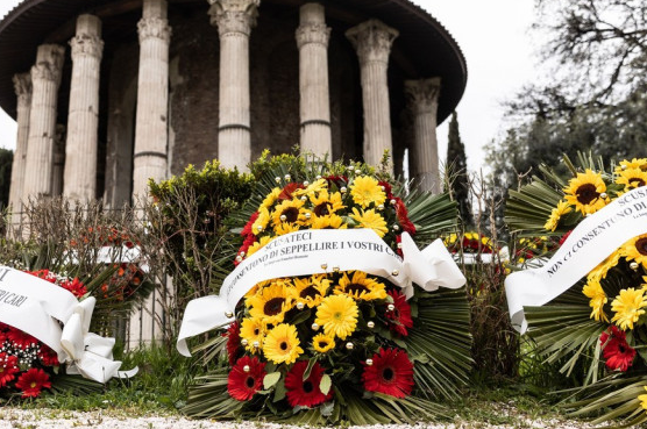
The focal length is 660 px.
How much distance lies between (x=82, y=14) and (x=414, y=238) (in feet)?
42.6

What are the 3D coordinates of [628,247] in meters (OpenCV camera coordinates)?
(1.59, 0.17, 3.55)

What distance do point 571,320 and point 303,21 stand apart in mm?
12018

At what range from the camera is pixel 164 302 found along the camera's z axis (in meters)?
5.54

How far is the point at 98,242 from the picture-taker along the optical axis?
566 cm

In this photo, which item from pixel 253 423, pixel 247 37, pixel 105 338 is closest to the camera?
pixel 253 423

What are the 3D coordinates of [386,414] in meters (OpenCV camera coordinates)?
(0.32, 1.03, 3.38)

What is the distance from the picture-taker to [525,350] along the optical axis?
584 centimetres

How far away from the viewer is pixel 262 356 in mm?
3591

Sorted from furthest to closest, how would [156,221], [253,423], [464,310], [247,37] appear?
[247,37] → [156,221] → [464,310] → [253,423]

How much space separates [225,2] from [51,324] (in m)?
10.8

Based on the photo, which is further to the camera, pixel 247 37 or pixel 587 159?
pixel 247 37

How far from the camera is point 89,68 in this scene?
14410mm

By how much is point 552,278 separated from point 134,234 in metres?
3.53

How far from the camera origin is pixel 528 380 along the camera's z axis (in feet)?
15.0

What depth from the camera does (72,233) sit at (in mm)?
5688

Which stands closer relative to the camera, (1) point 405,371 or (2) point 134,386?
(1) point 405,371

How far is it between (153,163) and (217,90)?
129 inches

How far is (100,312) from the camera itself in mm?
4970

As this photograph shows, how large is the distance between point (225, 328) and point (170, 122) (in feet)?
39.6

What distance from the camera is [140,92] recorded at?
13.6 meters

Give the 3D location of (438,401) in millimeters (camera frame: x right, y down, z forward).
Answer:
(652, 1072, 3802)
